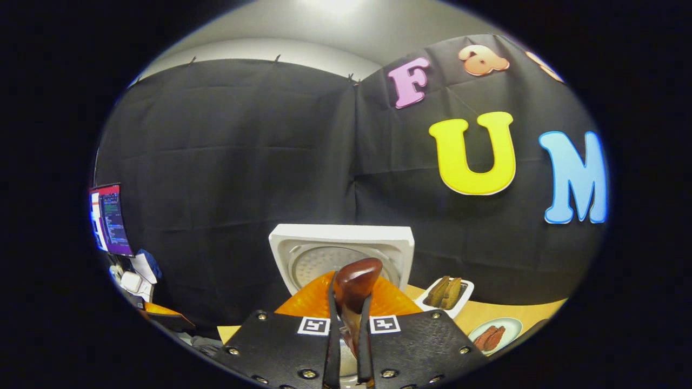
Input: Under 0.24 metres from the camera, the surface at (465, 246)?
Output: Nope.
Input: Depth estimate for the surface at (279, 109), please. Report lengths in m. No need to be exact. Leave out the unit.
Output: 0.75
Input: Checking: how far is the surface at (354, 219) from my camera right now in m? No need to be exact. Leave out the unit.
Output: 0.92
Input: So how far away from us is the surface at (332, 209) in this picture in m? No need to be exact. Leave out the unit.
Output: 0.87
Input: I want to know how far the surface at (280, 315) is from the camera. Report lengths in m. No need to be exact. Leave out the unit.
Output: 0.06
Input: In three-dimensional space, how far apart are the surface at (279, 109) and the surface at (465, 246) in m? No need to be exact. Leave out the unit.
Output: 1.07
